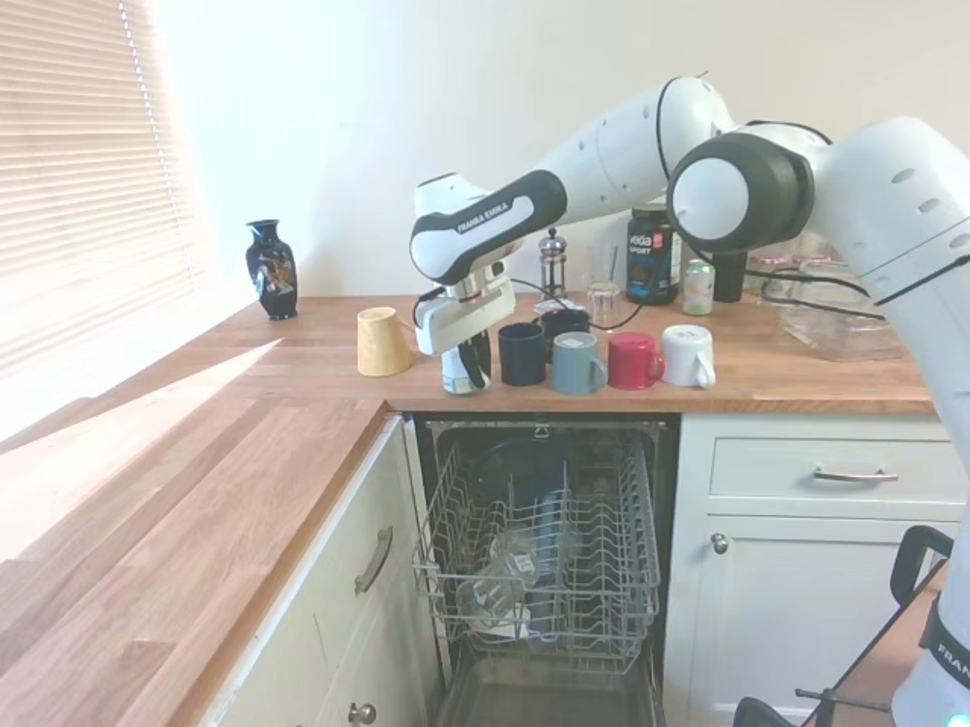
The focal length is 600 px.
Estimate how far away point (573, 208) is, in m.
0.682
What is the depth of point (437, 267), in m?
0.795
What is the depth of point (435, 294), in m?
0.937
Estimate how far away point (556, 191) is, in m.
0.671
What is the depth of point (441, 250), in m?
0.779
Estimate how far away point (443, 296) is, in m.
0.947
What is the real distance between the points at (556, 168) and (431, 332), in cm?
34.7
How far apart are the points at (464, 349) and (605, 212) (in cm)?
38.4
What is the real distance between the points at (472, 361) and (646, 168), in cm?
47.6
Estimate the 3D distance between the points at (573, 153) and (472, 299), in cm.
34.3
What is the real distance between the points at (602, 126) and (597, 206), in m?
0.085
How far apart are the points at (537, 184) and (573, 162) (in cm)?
4.5
